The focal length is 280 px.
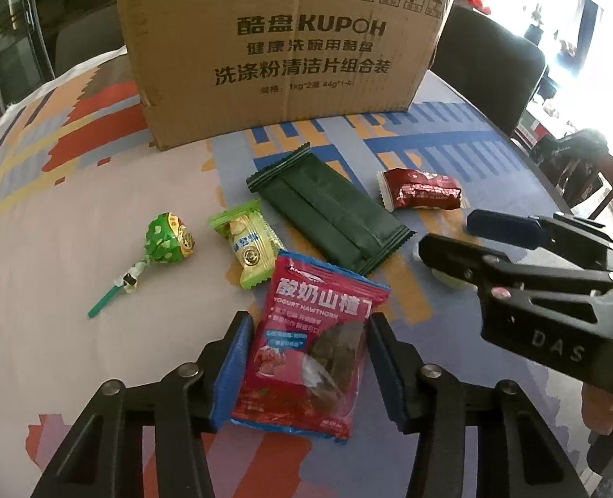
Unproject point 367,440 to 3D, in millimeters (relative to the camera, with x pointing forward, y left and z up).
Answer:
(102, -28, -87)

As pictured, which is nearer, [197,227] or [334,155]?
[197,227]

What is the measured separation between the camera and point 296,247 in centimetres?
14.8

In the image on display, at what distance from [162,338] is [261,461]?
0.07 metres

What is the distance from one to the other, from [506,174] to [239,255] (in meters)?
0.25

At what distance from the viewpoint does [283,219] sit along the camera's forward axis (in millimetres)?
156

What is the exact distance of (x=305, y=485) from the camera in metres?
0.09

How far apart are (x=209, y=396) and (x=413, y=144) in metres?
0.23

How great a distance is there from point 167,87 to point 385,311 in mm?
186

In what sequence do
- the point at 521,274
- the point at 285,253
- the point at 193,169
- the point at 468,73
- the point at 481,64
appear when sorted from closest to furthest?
the point at 521,274 → the point at 285,253 → the point at 193,169 → the point at 481,64 → the point at 468,73

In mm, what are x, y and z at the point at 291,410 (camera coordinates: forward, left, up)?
(93, 6, -62)

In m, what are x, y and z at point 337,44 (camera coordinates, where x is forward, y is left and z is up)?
(0.149, -0.021, 0.140)

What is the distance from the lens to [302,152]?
0.17 meters

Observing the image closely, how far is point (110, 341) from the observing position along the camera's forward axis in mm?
111

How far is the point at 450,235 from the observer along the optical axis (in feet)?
0.53

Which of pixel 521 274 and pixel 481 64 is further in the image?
pixel 481 64

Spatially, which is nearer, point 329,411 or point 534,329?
point 534,329

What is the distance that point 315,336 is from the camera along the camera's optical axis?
0.11 meters

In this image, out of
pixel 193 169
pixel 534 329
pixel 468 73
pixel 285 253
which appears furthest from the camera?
pixel 468 73

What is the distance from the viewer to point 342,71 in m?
0.17

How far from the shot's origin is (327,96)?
193mm

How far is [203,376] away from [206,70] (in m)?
0.17
